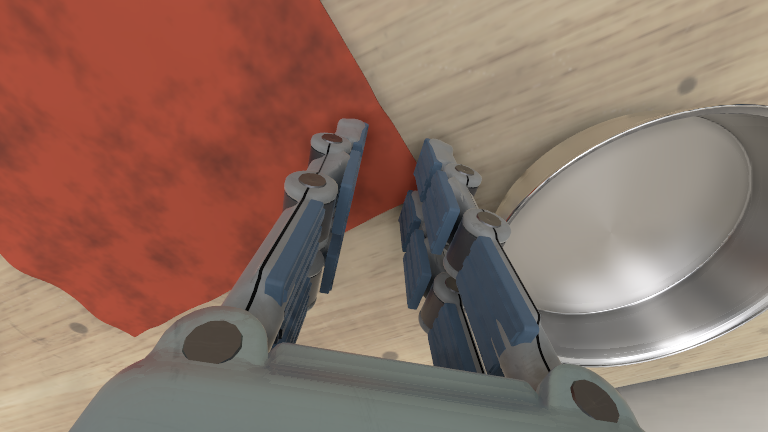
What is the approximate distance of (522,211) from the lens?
0.17 metres

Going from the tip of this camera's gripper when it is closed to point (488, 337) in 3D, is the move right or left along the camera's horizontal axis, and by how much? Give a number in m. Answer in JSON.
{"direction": "right", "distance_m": 0.025}

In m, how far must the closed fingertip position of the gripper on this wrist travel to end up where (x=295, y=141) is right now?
0.05

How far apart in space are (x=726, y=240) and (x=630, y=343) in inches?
2.95

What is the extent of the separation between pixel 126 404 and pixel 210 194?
0.16 metres

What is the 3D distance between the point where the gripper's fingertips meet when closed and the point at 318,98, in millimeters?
53

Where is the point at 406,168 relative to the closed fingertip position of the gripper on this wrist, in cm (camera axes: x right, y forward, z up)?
(1.1, 2.1, 1.5)

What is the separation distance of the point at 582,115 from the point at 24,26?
24.1cm

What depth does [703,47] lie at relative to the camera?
140mm

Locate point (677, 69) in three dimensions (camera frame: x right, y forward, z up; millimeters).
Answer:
(127, 145, 63)

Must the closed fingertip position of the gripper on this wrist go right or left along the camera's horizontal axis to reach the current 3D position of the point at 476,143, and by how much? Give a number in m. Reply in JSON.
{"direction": "right", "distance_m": 0.045}

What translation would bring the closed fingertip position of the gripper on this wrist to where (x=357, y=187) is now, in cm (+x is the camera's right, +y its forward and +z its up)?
(-1.4, 2.8, 0.6)

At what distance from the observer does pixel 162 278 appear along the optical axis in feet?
0.70

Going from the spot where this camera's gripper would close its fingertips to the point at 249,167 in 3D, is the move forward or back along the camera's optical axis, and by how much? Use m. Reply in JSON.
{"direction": "forward", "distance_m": 0.021}

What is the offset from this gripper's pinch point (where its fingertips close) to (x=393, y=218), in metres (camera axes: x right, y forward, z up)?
(0.005, 0.039, -0.010)

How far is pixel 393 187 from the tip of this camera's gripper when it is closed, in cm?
2.8

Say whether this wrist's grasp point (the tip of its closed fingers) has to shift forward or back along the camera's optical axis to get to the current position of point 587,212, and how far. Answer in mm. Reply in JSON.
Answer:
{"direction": "forward", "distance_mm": 23}

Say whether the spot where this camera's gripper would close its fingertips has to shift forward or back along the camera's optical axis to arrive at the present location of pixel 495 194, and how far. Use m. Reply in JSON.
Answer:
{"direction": "forward", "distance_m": 0.031}

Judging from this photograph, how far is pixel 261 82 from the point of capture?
0.480 feet

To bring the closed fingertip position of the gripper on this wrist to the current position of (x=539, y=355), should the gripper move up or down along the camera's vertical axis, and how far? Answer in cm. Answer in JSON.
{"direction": "down", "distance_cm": 3.8}
